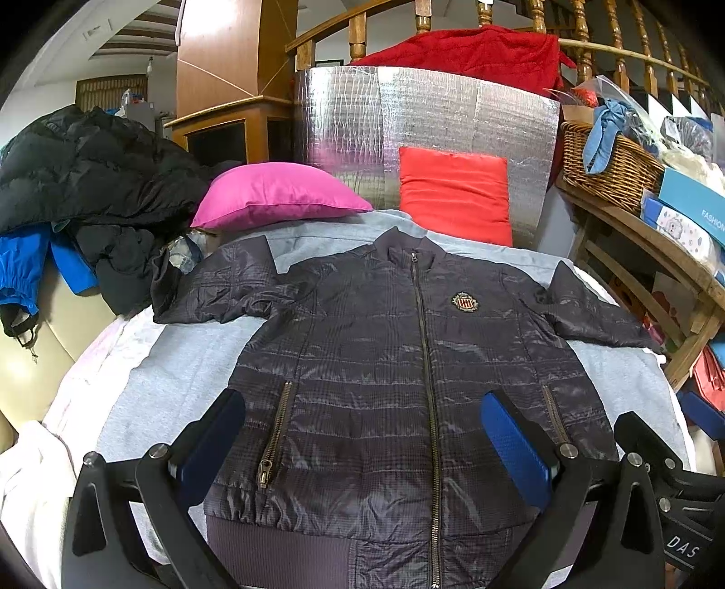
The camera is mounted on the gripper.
Out of the spot at pixel 353,541 and the spot at pixel 335,449, which is closer in?
Answer:
Between the spot at pixel 353,541 and the spot at pixel 335,449, the lens is nearest to the spot at pixel 353,541.
Measure how far the spot at pixel 208,311 and the spot at pixel 293,210 are from each other.
Answer:
Straight-line distance, the spot at pixel 208,311 to the spot at pixel 293,210: 27.7 cm.
How long would a straight line from the spot at pixel 165,448 to the spot at pixel 335,449 be?
Answer:
Measured in 3D, the distance from the spot at pixel 165,448 to the spot at pixel 335,449 is 21.5 cm.
Of the spot at pixel 208,311 and the spot at pixel 277,406, which is a longer way from the camera?
Answer:
Between the spot at pixel 208,311 and the spot at pixel 277,406, the greater distance from the camera belongs to the spot at pixel 208,311.
What depth does the camera see the spot at pixel 414,317 at?
Answer:
The distance between the lens and the spot at pixel 414,317 is 42.6 cm.
Checking: how far is the spot at pixel 293,210 from my camera right now?
Answer:
The z-distance from the camera to the spot at pixel 293,210 is 55.4 cm.
Guess how far the spot at pixel 165,448 is from the lens.
Answer:
From where the picture was taken, the spot at pixel 165,448 is about 6.2 cm away.
